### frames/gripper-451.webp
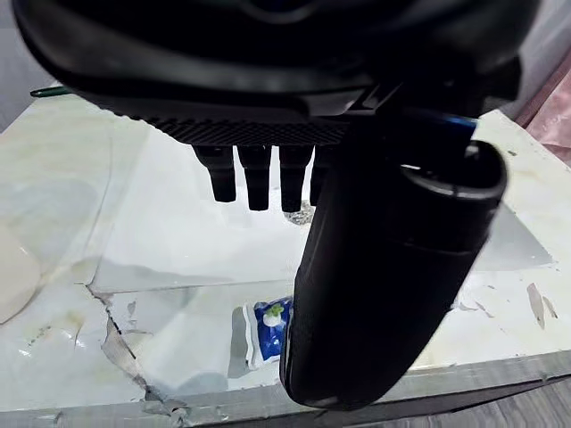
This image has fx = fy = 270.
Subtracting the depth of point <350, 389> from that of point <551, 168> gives 34.1 centimeters.
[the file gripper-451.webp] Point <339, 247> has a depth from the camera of 5.8 centimeters.
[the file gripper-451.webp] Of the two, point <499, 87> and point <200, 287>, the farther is point <200, 287>.
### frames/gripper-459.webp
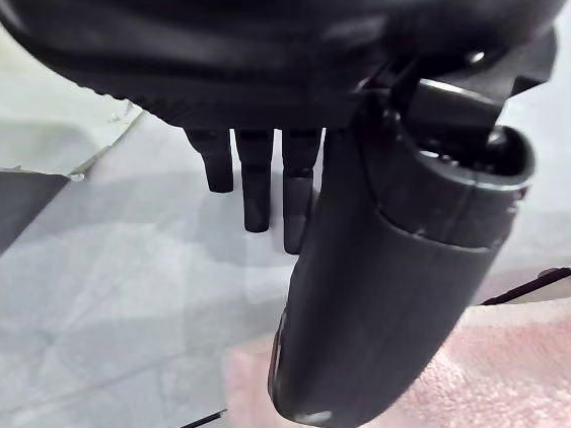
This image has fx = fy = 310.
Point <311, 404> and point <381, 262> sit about 6.2 centimeters from each other.
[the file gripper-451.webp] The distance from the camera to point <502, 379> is 20.3 centimeters.
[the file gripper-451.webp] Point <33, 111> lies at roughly 43.4 centimeters from the camera.
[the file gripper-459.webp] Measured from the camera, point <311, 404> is 9.5 centimeters away.
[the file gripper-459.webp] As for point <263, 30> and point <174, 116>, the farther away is point <174, 116>.
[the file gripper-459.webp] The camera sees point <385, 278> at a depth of 6.1 centimeters.
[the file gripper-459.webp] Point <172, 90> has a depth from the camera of 6.3 centimeters.
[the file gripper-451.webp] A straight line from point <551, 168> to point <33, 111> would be 83.1 centimeters long.
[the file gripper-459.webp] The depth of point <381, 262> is 6.0 centimeters.
